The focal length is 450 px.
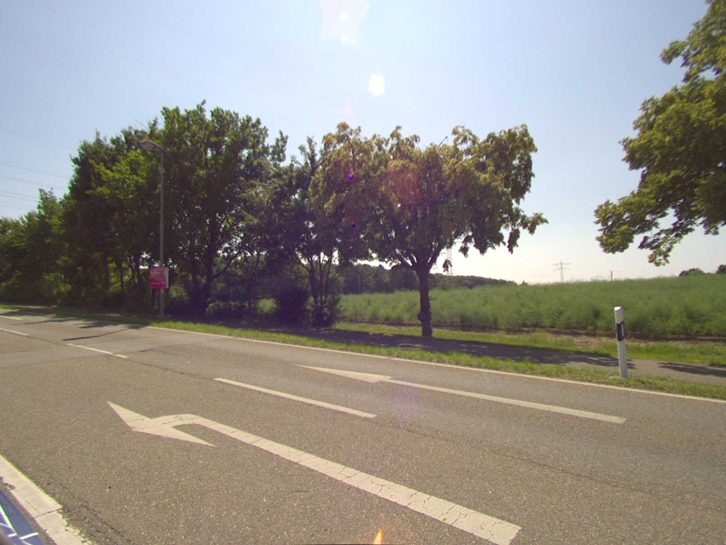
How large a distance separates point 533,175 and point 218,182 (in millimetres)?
15693

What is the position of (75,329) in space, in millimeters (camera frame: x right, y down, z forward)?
(-9114, 1758, 14091)

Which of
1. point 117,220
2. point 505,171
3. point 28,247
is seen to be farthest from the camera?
point 28,247

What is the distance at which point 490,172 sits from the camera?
51.8 feet

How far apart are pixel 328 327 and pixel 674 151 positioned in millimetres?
12935

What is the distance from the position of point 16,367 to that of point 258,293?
13.0 metres

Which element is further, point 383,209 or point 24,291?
point 24,291

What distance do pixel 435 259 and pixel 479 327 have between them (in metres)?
8.17

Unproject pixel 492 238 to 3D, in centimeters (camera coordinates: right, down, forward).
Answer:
(376, -96, 1322)

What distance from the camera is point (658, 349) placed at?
1500 centimetres

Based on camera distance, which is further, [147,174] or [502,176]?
[147,174]

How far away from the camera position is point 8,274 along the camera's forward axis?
42792 mm

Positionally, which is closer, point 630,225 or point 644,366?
point 644,366

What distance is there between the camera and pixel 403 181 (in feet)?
43.6

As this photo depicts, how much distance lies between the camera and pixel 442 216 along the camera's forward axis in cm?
1260

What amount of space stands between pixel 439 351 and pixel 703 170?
6606mm

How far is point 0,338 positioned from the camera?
11.9 metres

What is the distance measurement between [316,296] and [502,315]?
403 inches

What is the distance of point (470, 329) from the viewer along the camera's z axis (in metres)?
22.9

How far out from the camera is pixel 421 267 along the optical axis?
1588cm

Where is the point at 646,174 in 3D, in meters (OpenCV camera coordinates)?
(7.13, -2.39, 11.55)

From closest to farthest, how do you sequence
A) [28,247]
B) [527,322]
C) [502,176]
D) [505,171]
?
[502,176] < [505,171] < [527,322] < [28,247]

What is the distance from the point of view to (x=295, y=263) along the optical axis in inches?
903
